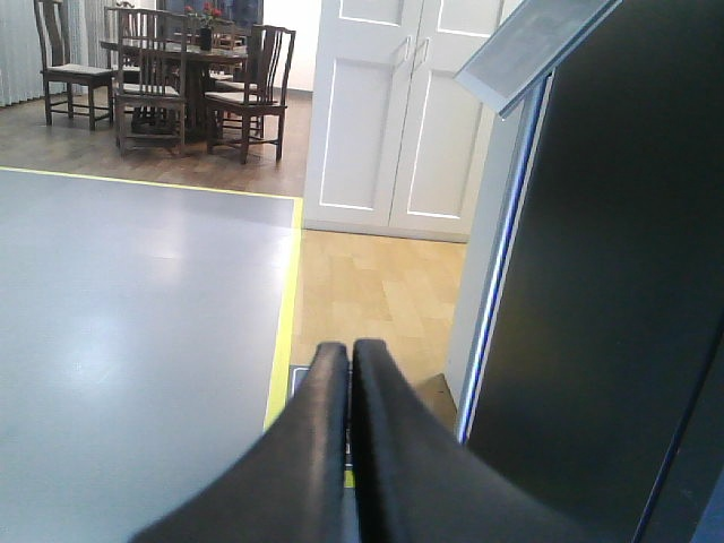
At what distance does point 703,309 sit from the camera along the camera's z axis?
61.4 cm

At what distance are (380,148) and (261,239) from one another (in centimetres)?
74.3

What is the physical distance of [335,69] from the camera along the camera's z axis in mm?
2616

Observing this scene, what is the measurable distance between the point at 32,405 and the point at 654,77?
163.2cm

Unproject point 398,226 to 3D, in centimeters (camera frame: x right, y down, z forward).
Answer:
(28.2, -14.3, 294.0)

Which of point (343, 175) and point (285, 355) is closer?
point (285, 355)

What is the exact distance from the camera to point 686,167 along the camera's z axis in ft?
2.145

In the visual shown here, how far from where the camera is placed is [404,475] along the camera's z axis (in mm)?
71

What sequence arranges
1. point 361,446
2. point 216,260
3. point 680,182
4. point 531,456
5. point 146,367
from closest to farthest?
point 361,446
point 680,182
point 531,456
point 146,367
point 216,260

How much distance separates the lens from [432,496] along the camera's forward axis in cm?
6.6

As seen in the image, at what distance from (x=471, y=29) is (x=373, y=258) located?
113.5 centimetres

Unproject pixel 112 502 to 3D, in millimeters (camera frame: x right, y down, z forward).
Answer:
(-523, 559, 1270)

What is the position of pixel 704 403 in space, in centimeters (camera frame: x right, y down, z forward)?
(41.0, 17.0, 63.9)

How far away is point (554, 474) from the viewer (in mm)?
962

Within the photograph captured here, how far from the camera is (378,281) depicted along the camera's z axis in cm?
241.5

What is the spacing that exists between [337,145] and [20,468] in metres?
1.923

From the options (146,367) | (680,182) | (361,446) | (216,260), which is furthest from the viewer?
(216,260)

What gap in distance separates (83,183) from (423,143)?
6.690 ft

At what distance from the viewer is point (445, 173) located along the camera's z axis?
2.831m

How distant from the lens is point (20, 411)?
4.988 feet

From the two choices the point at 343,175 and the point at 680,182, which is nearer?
the point at 680,182

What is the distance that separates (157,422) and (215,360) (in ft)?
1.008

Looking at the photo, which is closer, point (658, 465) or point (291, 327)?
point (658, 465)
